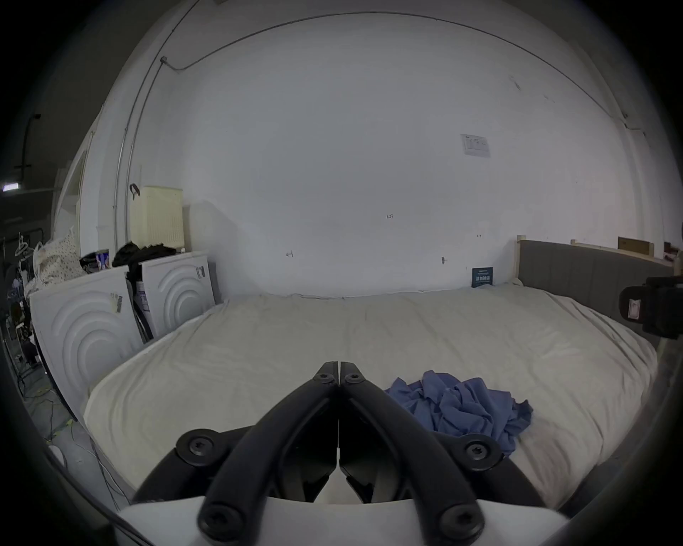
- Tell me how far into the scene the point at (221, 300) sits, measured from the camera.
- Close to 139.0 centimeters.
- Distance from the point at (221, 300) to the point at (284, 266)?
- Approximately 62.2 centimeters.
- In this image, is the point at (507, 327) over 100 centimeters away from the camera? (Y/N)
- N
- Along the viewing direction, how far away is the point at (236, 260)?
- Close to 131.6 centimeters.
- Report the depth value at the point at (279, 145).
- It's about 113.2 centimeters away.
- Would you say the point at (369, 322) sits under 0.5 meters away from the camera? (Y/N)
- N
